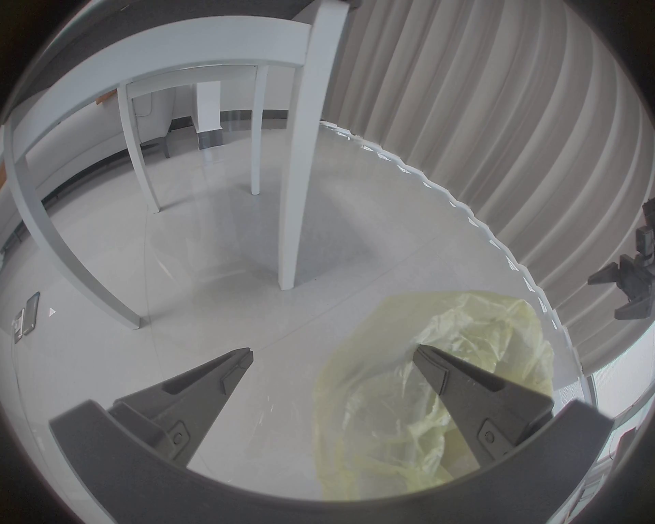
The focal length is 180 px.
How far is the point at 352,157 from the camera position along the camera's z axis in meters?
1.02

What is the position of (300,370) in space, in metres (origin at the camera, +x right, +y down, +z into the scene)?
(-0.047, 0.189, 0.279)

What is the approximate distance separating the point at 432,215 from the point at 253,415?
973 millimetres

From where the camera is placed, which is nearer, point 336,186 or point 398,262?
point 398,262

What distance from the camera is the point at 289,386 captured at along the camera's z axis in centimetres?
25.8

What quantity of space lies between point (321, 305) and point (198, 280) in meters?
0.27

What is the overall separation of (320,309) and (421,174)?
1.30m

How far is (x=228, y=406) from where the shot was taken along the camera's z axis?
8.43 inches

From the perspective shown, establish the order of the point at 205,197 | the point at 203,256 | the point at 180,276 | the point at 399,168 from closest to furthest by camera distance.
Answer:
the point at 180,276
the point at 203,256
the point at 205,197
the point at 399,168

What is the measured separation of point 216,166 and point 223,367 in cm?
84.9

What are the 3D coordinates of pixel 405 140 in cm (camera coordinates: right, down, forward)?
(60.5, -94.8, 112.4)

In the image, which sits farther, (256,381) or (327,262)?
(327,262)

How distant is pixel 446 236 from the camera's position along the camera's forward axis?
688mm

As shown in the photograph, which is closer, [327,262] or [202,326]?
[202,326]

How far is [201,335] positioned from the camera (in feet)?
0.88

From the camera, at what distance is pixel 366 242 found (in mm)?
525

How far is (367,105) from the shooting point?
117.1 centimetres

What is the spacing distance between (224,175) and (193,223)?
0.30 meters

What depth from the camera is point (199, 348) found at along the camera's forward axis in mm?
253

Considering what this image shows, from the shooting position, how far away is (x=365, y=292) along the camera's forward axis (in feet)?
1.35

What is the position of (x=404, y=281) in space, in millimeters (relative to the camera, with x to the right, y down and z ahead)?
(214, 51, 464)

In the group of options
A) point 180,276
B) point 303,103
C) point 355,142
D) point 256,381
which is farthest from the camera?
point 355,142

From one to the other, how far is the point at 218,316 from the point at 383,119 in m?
1.67
